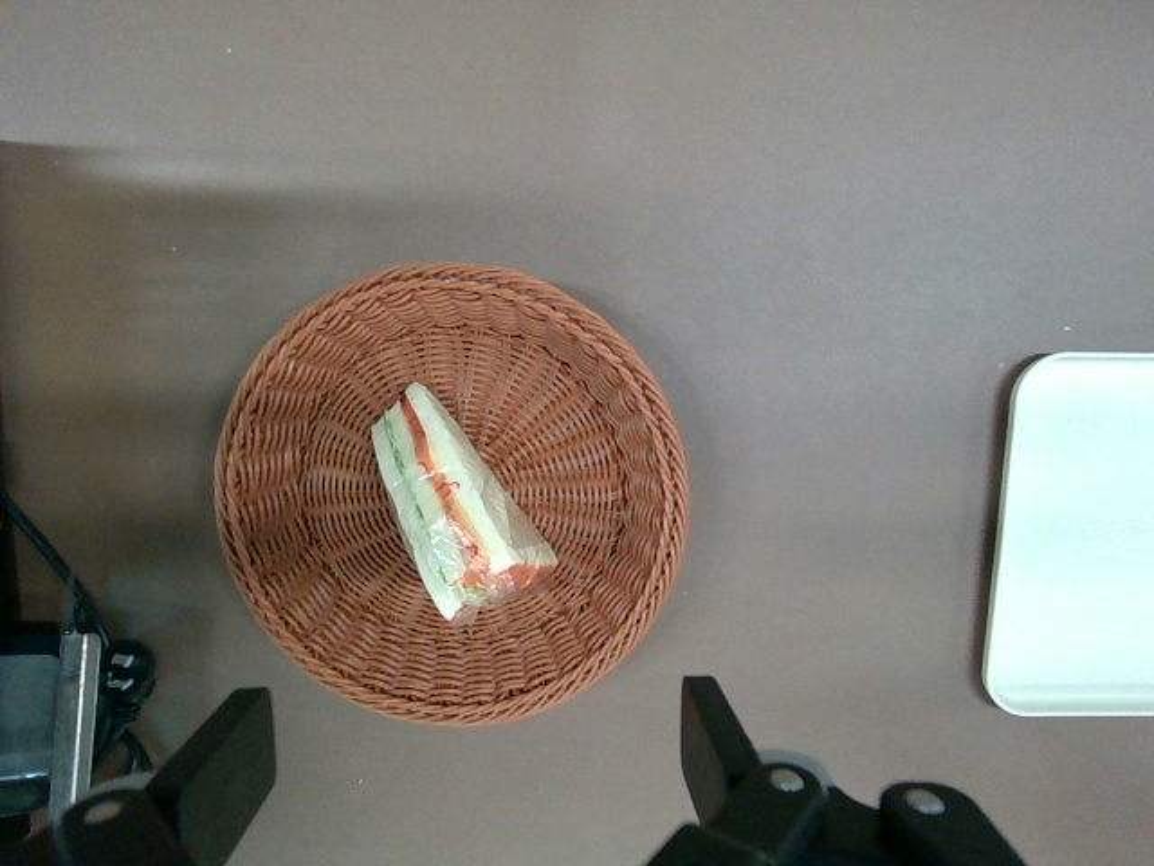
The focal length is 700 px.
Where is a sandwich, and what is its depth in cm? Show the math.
Pixel: (460, 507)
Endpoints: (404, 535), (490, 470)
Apparent size = sqrt((490 - 404)^2 + (535 - 470)^2) = 108 px
Physical size ≈ 6.4 cm
Distance = focal length * physical size / apparent size = 700 * 6.4 / 108 = 41.5 cm
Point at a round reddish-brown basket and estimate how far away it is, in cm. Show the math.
Pixel: (273, 543)
Endpoints: (215, 494), (687, 494)
Apparent size = 687 - 215 = 472 px
Physical size ≈ 29.1 cm
Distance = focal length * physical size / apparent size = 700 * 29.1 / 472 = 43.2 cm
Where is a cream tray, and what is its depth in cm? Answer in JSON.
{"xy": [1082, 543], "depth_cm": 50.0}
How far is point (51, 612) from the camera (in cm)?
49.5
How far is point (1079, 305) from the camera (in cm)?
48.0
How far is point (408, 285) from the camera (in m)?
0.41
